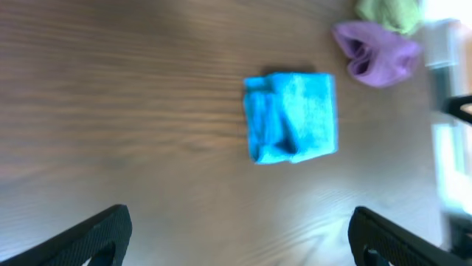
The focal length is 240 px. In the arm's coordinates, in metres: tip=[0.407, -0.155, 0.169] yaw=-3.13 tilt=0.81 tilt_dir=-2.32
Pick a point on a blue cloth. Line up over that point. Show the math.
Blue cloth: pixel (289, 98)
Going straight down, the gripper lands at: (131, 180)
Offset right in the image ≈ 0.187 m
Offset up in the image ≈ 0.103 m
Image right, in the arm's axes = (cos(yaw), sin(yaw)) = (cos(-3.13), sin(-3.13)) = (-1.000, -0.012)
Image up, in the arm's axes = (-sin(yaw), cos(yaw)) = (0.012, -1.000)
Move = offset right × image right + offset up × image up = 0.187 × (-1.000, -0.012) + 0.103 × (0.012, -1.000) = (-0.186, -0.105) m
Goal = tip + move = (0.407, -0.155) + (-0.186, -0.105) = (0.221, -0.260) m
Distance to move = √((-0.186)² + (-0.105)²) = 0.214 m
Lined up already (within 0.02 m)? 0.214 ≥ 0.02, so no
